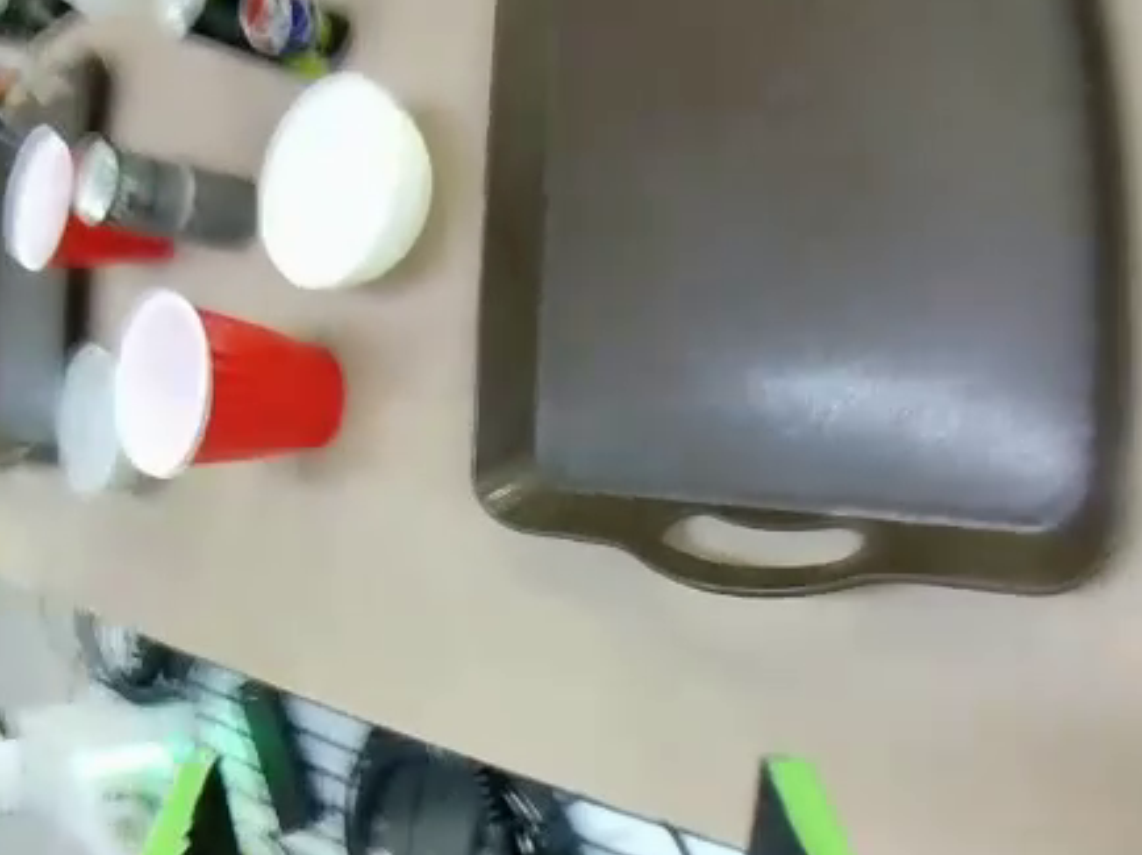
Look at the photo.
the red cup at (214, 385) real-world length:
5.1 inches
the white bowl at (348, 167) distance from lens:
19.0 inches
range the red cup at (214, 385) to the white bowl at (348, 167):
5.3 inches
